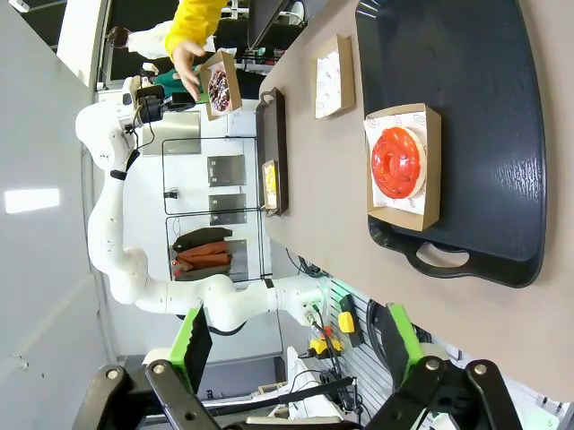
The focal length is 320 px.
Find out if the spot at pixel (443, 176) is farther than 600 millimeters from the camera no
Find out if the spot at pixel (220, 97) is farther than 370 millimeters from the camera yes
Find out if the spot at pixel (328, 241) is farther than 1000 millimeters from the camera no
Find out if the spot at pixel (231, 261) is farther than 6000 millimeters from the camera no
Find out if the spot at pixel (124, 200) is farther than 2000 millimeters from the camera yes
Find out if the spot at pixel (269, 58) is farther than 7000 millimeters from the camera no
